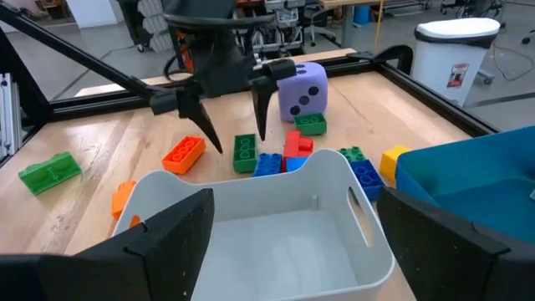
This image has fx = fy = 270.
In the approach direction, what's the distance between the fingertips and the blue brick at (270,160), in cm?
approx. 22.5 cm

Still short of the purple die after the jaws advance 15 cm straight ahead? Answer yes or no.
yes

Does the hand's line of travel pass the purple die at a distance of 2.2 cm or less? Answer yes or no.
no

The green brick at (43,175) sits on which side of the fingers, left or right?
left

Given the gripper's current pointing direction, how far ahead of the fingertips is the green brick at (43,175), in cm?
approx. 24.2 cm

how far left or right do the fingers have to go to be in line with the blue brick at (270,160)
I need it in cm.
left by 0.9 cm

